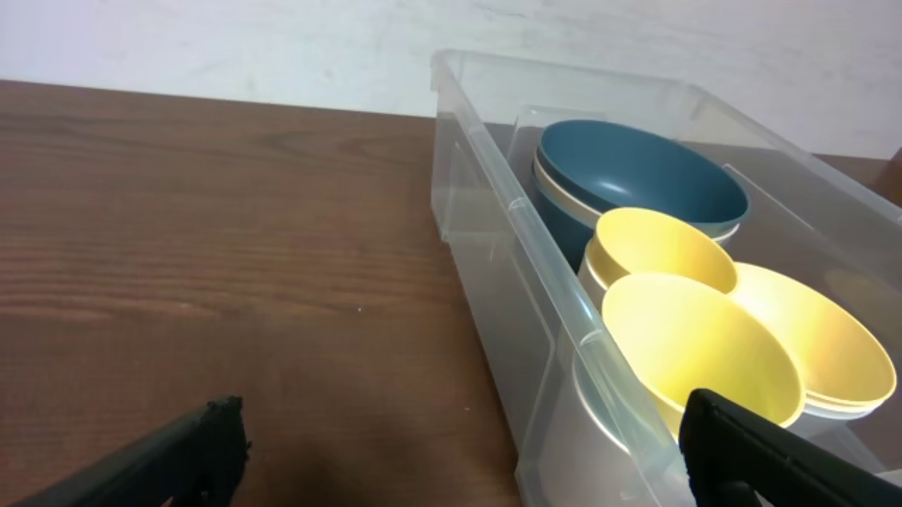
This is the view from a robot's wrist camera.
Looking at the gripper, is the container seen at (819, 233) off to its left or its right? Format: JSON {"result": "right"}
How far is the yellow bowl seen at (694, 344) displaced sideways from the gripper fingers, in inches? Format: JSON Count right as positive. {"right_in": 4.1}
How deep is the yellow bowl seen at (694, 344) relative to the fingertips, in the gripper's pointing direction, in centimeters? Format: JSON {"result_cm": 8.8}
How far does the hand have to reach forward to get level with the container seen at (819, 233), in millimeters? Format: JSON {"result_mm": 223}
